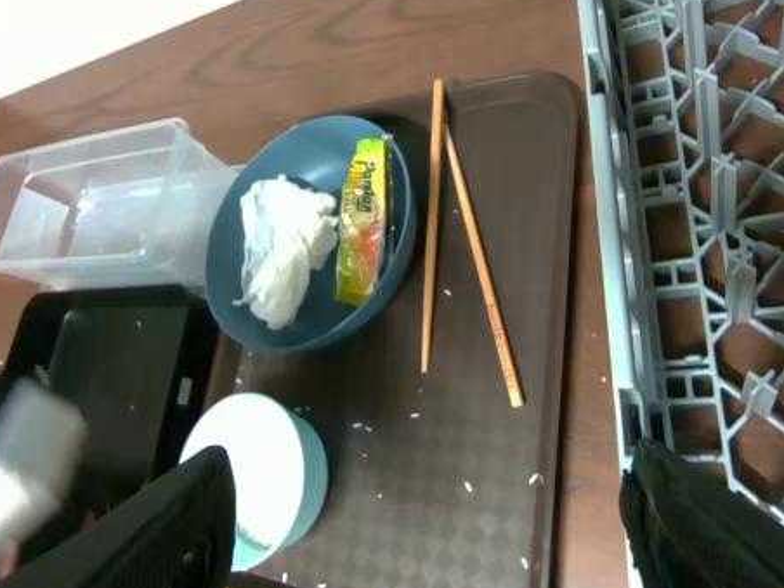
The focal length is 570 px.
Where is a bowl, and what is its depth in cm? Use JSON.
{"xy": [269, 441], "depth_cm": 43.6}
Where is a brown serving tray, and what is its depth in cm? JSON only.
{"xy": [434, 522], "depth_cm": 36.6}
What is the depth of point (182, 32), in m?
0.72
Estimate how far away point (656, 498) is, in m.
0.08
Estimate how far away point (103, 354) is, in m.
0.58
